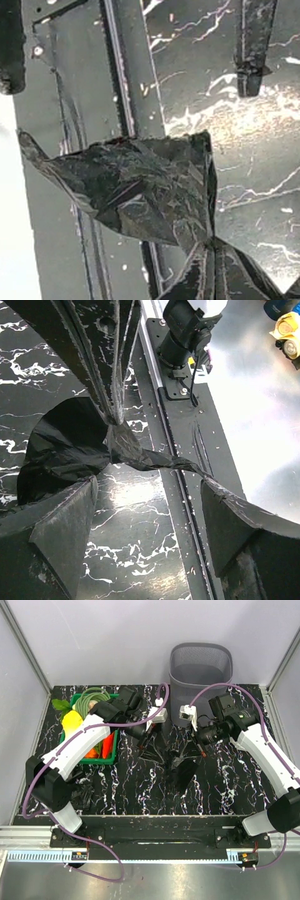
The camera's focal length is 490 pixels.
Depth estimate for pixel x=230, y=264, please.
a: 23.8 cm
b: 96.5 cm
c: 48.0 cm
d: 11.9 cm
d
Depth estimate for pixel x=262, y=39, please.
a: 50.4 cm
b: 6.0 cm
c: 12.2 cm
d: 24.8 cm
c
Depth estimate for pixel x=13, y=148, please.
a: 52.4 cm
b: 29.3 cm
a
Depth estimate for pixel x=251, y=52, please.
a: 2.8 cm
b: 26.0 cm
c: 12.4 cm
d: 5.9 cm
c
